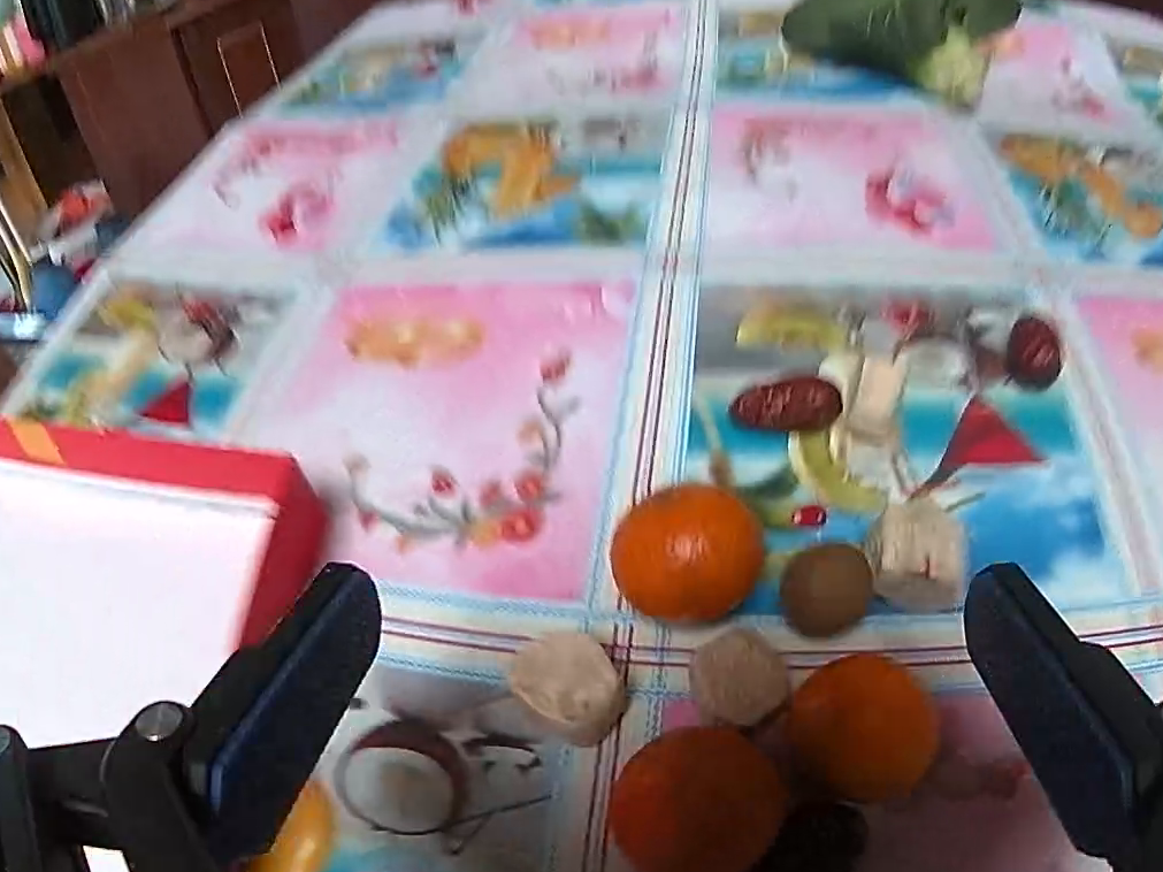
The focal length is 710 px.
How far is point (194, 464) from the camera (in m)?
0.173
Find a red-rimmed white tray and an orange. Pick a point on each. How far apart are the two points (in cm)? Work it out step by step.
Red-rimmed white tray: pixel (83, 579), depth: about 15.5 cm
Orange: pixel (683, 548), depth: about 14.7 cm
Offset in the image plane: about 18.8 cm
Depth offset = 15.5 - 14.7 = 0.8 cm
Straight-line distance = sqrt(offset in the image plane^2 + depth offset^2) = sqrt(18.8^2 + 0.8^2) = 18.8 cm
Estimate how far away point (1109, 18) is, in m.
0.435
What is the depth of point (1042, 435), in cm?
19.6
